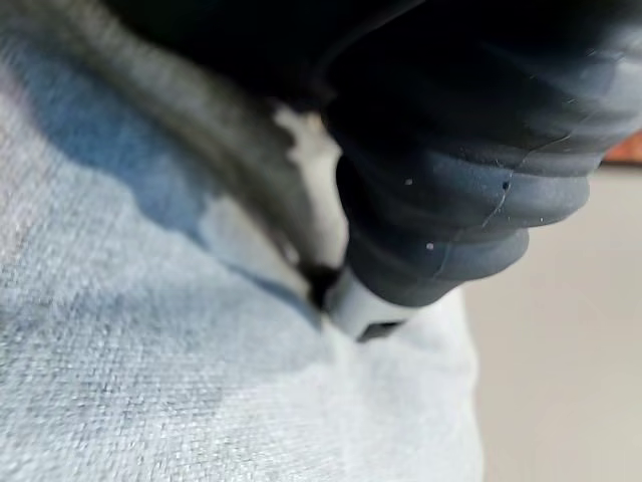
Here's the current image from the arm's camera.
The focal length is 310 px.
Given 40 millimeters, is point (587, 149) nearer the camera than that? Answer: No.
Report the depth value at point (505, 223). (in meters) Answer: 0.068
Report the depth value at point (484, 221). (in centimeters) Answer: 6.8
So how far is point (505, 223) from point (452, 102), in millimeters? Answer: 28
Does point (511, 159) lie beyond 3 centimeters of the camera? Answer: Yes.
